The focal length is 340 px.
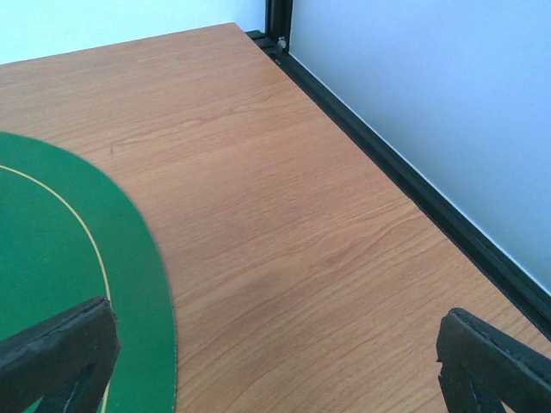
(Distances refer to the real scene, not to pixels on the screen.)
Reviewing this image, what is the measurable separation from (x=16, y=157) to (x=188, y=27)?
0.921 ft

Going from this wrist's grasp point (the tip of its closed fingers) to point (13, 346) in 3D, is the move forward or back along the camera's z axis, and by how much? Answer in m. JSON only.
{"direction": "back", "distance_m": 0.031}

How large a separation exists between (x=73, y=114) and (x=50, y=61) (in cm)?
11.9

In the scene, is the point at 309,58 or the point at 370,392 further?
the point at 309,58

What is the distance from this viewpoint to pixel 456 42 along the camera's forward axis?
0.275m

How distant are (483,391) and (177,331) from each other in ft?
0.549

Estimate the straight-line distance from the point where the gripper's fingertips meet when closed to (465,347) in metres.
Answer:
0.048

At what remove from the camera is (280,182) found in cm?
28.5

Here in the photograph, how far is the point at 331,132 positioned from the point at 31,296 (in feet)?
0.896

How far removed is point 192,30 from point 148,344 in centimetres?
41.5

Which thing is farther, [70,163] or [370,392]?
[70,163]

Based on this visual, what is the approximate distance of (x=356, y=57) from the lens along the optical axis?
0.390m

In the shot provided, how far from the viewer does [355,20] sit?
36.9 centimetres

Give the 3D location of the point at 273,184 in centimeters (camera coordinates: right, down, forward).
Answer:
(-0.2, -1.8, 28.3)

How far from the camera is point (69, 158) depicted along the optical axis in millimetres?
291

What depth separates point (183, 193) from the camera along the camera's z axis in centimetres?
27.2

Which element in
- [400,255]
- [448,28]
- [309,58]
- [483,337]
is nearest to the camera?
[483,337]

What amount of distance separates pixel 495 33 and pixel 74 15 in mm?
426

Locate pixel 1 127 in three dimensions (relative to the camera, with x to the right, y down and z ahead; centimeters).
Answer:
(-25.8, -7.3, 31.3)

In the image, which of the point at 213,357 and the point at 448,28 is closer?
the point at 213,357

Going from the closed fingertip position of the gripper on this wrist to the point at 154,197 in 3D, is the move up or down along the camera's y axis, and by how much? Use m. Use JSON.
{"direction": "up", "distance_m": 0.041}

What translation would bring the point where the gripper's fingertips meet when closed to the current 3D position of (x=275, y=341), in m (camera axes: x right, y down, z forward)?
(-0.001, 0.047, 0.106)

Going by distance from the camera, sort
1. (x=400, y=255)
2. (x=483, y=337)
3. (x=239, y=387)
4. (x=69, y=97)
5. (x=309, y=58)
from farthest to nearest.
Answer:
(x=309, y=58)
(x=69, y=97)
(x=400, y=255)
(x=239, y=387)
(x=483, y=337)

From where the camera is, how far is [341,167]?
300mm

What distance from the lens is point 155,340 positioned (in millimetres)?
198

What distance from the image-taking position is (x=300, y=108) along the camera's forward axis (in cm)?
35.4

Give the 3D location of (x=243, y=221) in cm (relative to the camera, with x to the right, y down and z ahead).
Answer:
(-2.5, 1.2, 25.7)
